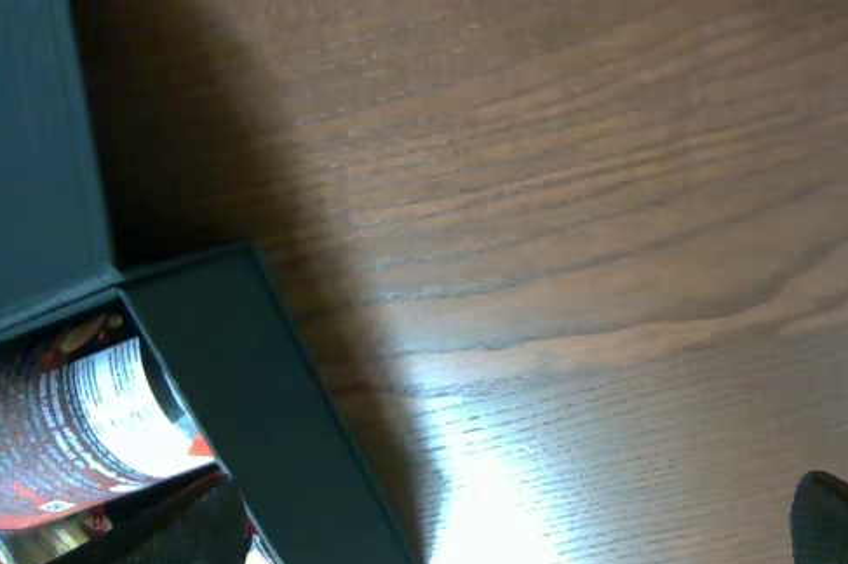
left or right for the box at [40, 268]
left
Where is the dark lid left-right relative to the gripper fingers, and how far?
14.2 centimeters to the left
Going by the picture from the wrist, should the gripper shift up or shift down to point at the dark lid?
up
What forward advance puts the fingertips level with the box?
8.0 centimeters
